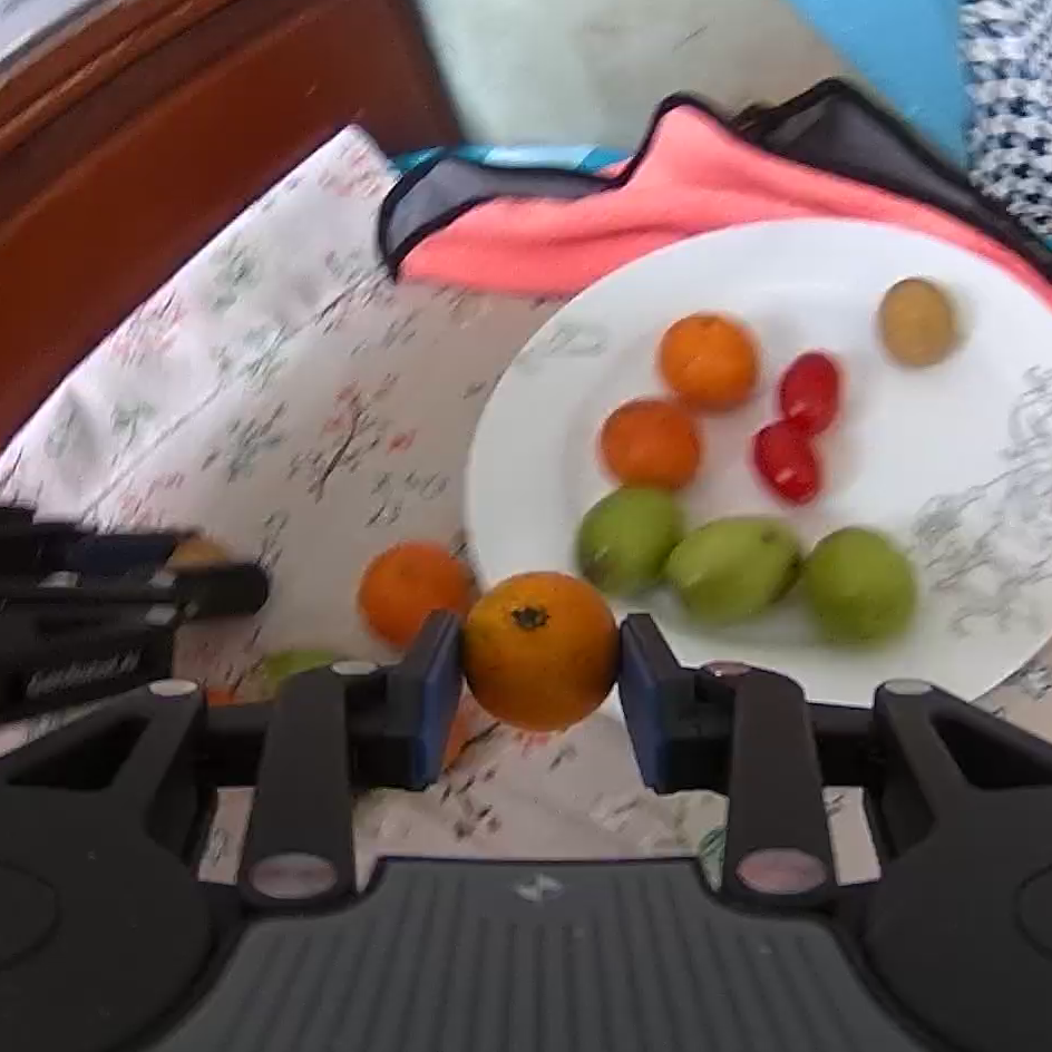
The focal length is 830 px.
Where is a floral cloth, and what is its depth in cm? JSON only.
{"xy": [290, 403], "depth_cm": 35.2}
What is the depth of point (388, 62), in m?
0.46
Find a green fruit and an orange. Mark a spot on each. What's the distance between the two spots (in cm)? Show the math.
Green fruit: at (631, 529), depth ≈ 21.9 cm
Orange: at (544, 650), depth ≈ 13.4 cm
Gap across the image ≈ 2.6 cm
Depth gap = 21.9 - 13.4 = 8.5 cm
Straight-line distance = √(gap across the image² + depth gap²) = √(2.6² + 8.5²) = 8.9 cm
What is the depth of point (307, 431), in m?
0.33
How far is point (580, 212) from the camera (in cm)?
33.5
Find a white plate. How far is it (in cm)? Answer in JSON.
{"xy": [983, 458], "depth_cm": 22.4}
